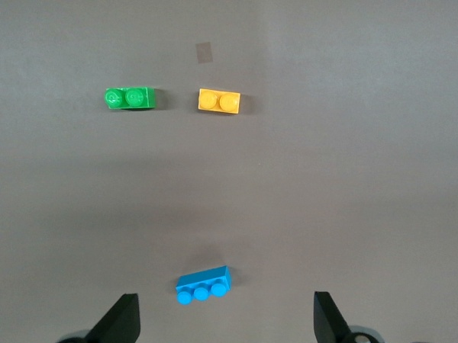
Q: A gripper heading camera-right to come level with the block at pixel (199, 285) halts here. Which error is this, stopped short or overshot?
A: overshot
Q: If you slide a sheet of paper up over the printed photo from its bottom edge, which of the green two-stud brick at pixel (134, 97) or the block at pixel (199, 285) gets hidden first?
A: the block
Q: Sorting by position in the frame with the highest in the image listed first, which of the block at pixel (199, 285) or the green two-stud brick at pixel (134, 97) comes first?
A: the green two-stud brick
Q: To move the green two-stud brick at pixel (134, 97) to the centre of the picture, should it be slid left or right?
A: right
